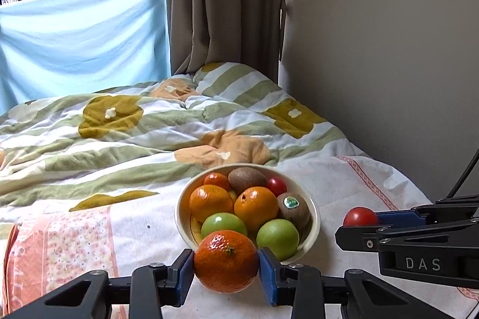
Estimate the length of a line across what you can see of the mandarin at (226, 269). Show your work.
Actual size ≈ 3.4 cm
Opposite edges: (226, 230), (226, 293)
Size in the image = 293 - 230 = 63 px
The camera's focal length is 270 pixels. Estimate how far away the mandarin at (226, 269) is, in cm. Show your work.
Depth = focal length · actual size / size in the image = 270 · 3.4 / 63 = 14.6 cm
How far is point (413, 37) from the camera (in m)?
0.659
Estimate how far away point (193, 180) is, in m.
0.409
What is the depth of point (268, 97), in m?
1.095
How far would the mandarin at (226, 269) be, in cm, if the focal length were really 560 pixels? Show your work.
Depth = focal length · actual size / size in the image = 560 · 3.4 / 63 = 30.2 cm
